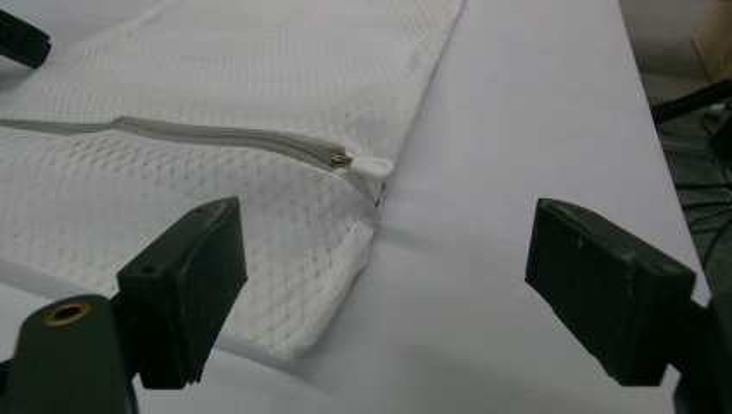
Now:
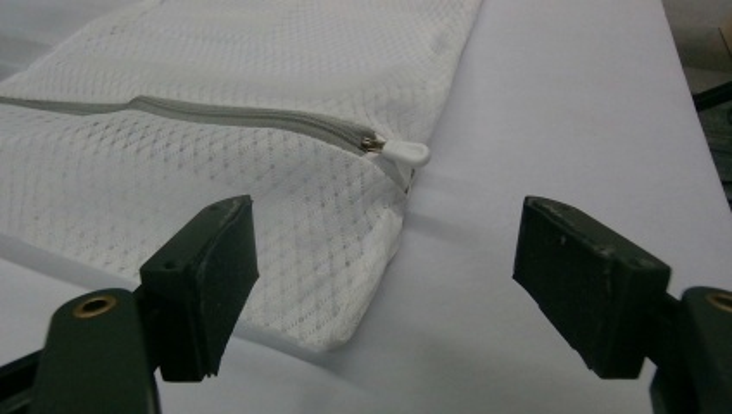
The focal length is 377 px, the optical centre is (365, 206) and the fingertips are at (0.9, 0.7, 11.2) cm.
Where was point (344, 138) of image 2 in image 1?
[314, 156]
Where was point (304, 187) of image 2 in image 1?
[276, 202]
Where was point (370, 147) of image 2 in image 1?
[339, 163]
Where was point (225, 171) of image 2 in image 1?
[200, 188]
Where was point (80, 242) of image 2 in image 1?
[59, 258]
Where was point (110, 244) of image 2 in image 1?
[88, 260]
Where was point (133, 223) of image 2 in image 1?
[112, 239]
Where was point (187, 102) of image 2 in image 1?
[166, 122]
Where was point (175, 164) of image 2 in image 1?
[152, 182]
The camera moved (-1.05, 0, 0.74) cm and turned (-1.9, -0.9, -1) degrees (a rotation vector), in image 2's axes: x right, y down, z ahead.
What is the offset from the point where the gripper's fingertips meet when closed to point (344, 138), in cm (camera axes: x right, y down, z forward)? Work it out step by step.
Same point in image 1: (314, 156)
Lens distortion: small
Corrected for the turn = (314, 156) rotated by (1.9, 0.9, 1) degrees = (321, 142)
Parallax in x = 321 - 344 = -23 px
Pixels from centre = 321 - 365 = -44 px
Depth = (focal length · move right - pixels from centre · move ahead) / parallax = (377 · (-1.05) - (-44) · 0.74) / (-23) = (-395.85 - (-32.56)) / (-23) = -363.29 / (-23) = 15.8 cm
Right of the camera = (x - centre x) · depth / focal length = (344 - 365) · 15.8 / 377 = -0.9 cm
Down from the camera = (y - centre y) · depth / focal length = (138 - 206) · 15.8 / 377 = -2.8 cm
From the fingertips = (right, down, depth) - fingertips = (-0.9, -2.8, 15.8) - (0.9, 0.7, 11.2) = (-1.8, -3.5, 4.6) cm
Would the fingertips close on that exact spot? no
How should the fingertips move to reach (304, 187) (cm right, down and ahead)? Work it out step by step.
Same point in image 1: (276, 202)
Lens distortion: small
Corrected for the turn = (276, 202) rotated by (1.9, 0.9, 1) degrees = (282, 188)
Parallax in x = 282 - 304 = -22 px
Pixels from centre = 282 - 365 = -83 px
Depth = (focal length · move right - pixels from centre · move ahead) / parallax = (377 · (-1.05) - (-83) · 0.74) / (-22) = (-395.85 - (-61.42)) / (-22) = -334.43 / (-22) = 15.2 cm
Right of the camera = (x - centre x) · depth / focal length = (304 - 365) · 15.2 / 377 = -2.5 cm
Down from the camera = (y - centre y) · depth / focal length = (187 - 206) · 15.2 / 377 = -0.8 cm
From the fingertips = (right, down, depth) - fingertips = (-2.5, -0.8, 15.2) - (0.9, 0.7, 11.2) = (-3.4, -1.5, 4.0) cm
Would the fingertips close on that exact spot? no
